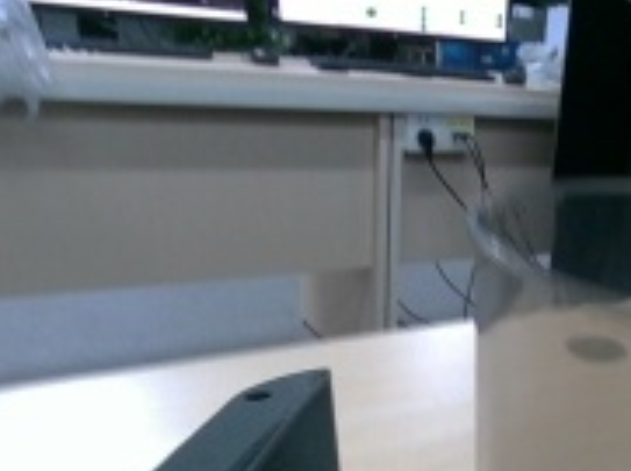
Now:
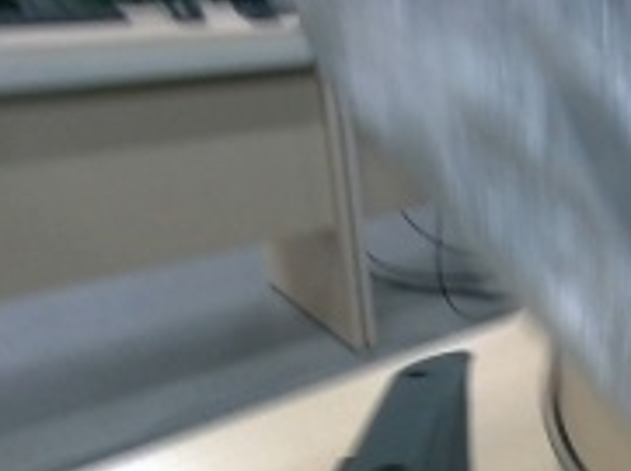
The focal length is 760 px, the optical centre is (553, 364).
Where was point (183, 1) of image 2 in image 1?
[263, 50]
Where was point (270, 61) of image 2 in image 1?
[333, 102]
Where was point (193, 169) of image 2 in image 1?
[246, 195]
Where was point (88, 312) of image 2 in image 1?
[127, 325]
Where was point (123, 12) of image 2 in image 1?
[208, 53]
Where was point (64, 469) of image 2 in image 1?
hidden
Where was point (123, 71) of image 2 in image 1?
[197, 97]
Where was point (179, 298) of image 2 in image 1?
[215, 323]
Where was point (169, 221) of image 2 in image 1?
[215, 240]
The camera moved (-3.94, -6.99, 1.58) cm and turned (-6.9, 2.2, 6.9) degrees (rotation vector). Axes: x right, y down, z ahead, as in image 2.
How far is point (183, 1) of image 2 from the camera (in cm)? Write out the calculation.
Match in image 1: (263, 50)
Lens distortion: small
Without the rotation = (263, 50) rotated by (6.9, -2.2, -6.9) degrees = (167, -27)
Parallax in y = -27 - 1 = -28 px
Pixels from centre = -27 - 364 = -391 px
Depth = (focal length * move down - pixels from centre * move ahead) / parallax = (760 * (-6.99) - (-391) * 1.58) / (-28) = (-5312.4 - (-617.78)) / (-28) = -4694.62 / (-28) = 167.7 cm
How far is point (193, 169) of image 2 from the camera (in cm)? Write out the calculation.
Match in image 1: (246, 195)
Lens distortion: small
Without the rotation = (246, 195) rotated by (6.9, -2.2, -6.9) degrees = (176, 135)
Parallax in y = 135 - 169 = -34 px
Pixels from centre = 135 - 364 = -229 px
Depth = (focal length * move down - pixels from centre * move ahead) / parallax = (760 * (-6.99) - (-229) * 1.58) / (-34) = (-5312.4 - (-361.82)) / (-34) = -4950.58 / (-34) = 145.6 cm
